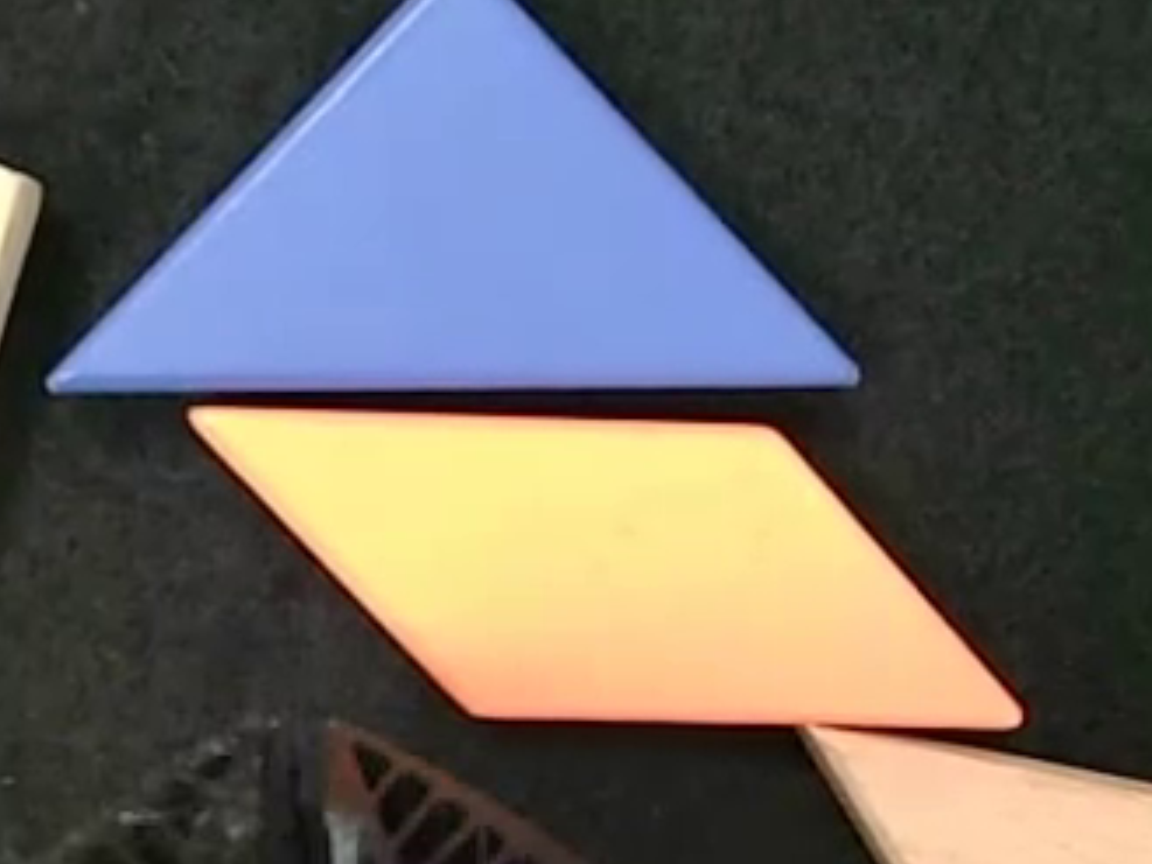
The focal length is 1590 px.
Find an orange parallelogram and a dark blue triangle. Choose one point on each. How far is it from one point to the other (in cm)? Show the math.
Orange parallelogram: pixel (600, 571), depth ≈ 13.4 cm
Dark blue triangle: pixel (460, 222), depth ≈ 13.0 cm
Gap across the image ≈ 3.1 cm
Depth gap = 13.4 − 13.0 = 0.4 cm
Straight-line distance = √(gap across the image² + depth gap²) = √(3.1² + 0.4²) = 3.1 cm
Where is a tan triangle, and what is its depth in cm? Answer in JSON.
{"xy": [1055, 862], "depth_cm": 14.2}
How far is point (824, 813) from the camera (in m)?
0.15
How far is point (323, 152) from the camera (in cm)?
12.8
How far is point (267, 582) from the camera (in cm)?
14.2
